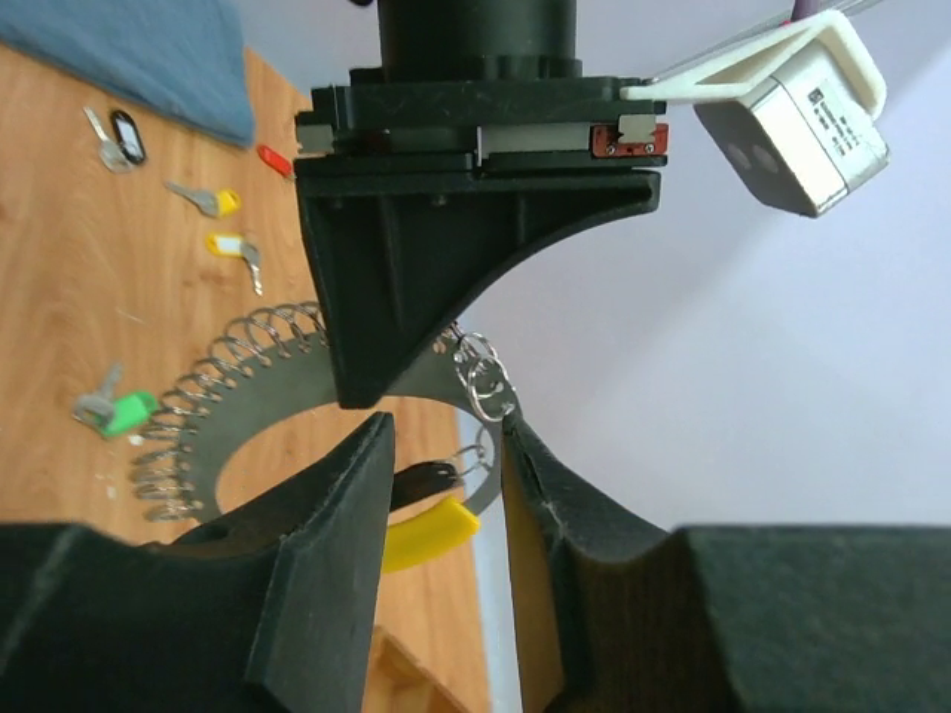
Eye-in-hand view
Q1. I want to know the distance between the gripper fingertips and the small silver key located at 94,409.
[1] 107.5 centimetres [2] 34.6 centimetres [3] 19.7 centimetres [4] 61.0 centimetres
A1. 2

